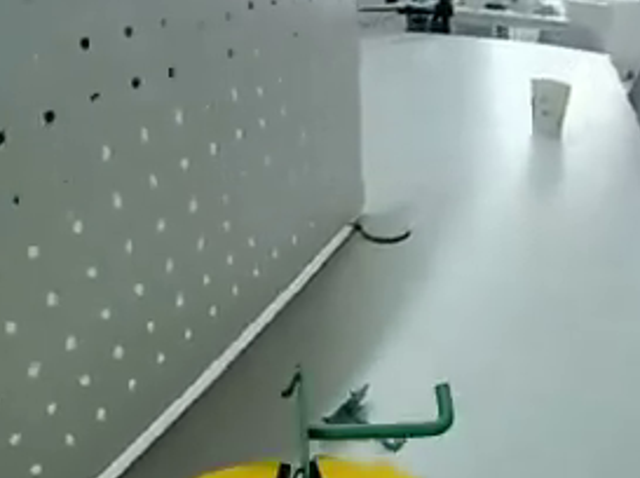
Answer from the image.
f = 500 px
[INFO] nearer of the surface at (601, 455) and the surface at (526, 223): the surface at (601, 455)
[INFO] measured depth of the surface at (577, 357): 32.5 centimetres
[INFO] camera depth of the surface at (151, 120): 23.4 centimetres
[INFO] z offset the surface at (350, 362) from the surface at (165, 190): 8.6 centimetres
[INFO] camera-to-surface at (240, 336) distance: 35.4 centimetres
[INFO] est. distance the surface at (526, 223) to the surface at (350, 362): 27.3 centimetres
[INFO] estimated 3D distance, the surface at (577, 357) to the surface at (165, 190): 30.4 centimetres
